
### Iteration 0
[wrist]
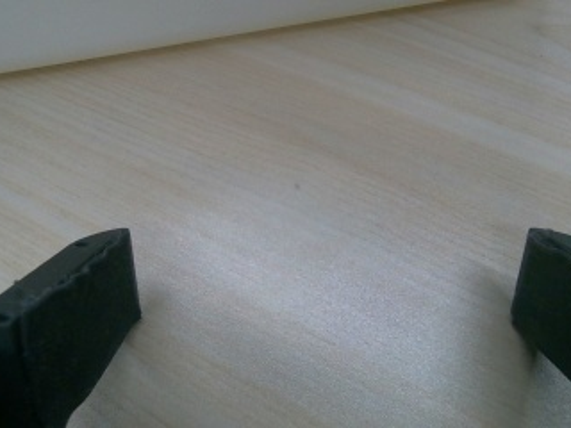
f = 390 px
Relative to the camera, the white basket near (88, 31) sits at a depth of 0.146 m.

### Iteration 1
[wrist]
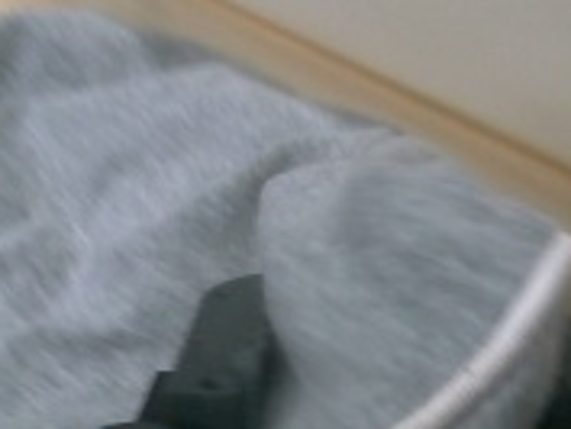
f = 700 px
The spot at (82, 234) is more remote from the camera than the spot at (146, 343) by 0.026 m.
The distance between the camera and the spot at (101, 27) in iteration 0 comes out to 0.146 m.
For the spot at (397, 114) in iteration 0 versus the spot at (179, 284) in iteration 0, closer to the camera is the spot at (179, 284) in iteration 0.
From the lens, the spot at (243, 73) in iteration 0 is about 0.138 m away.
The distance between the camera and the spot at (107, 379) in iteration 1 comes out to 0.116 m.
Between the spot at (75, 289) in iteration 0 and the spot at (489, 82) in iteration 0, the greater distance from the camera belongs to the spot at (489, 82) in iteration 0.
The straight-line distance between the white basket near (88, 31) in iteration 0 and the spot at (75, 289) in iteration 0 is 0.122 m.
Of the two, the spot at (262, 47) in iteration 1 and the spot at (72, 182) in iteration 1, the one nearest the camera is the spot at (72, 182) in iteration 1.
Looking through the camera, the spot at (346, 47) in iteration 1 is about 0.175 m away.
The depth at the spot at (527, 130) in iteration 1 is 0.143 m.
